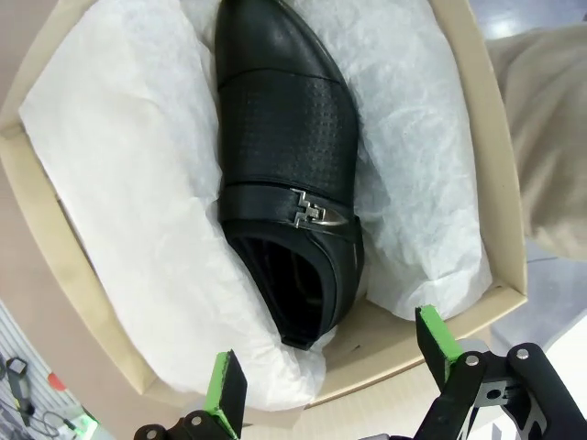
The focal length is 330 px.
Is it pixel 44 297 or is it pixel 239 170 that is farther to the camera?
pixel 44 297

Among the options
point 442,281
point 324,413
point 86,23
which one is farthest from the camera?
point 324,413

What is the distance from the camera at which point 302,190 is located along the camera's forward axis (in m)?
0.202

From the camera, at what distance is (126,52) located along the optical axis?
0.162 metres

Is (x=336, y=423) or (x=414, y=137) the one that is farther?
(x=336, y=423)

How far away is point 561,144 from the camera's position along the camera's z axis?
0.265 m

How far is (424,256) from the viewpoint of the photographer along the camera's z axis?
0.234m

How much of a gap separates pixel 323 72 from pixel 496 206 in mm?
178

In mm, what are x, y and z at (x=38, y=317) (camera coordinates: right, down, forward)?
(-362, 110, 347)

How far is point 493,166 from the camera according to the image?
8.97 inches

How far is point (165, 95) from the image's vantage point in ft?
0.574

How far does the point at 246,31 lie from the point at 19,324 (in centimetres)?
48.8

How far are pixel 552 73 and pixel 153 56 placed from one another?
38.3 cm

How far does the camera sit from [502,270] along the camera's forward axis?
0.877 ft

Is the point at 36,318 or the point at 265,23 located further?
the point at 36,318

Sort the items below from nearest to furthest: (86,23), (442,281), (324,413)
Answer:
(86,23) < (442,281) < (324,413)

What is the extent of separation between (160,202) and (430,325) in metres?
0.175

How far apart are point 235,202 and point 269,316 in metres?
0.084

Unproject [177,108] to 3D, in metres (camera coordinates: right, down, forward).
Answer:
(-0.074, -0.077, 0.179)

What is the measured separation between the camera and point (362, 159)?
0.760 feet

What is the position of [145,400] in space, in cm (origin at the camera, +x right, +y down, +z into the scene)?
(-22.7, 23.7, 40.9)

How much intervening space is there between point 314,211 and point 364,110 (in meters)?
0.078

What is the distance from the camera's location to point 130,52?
16.2 cm
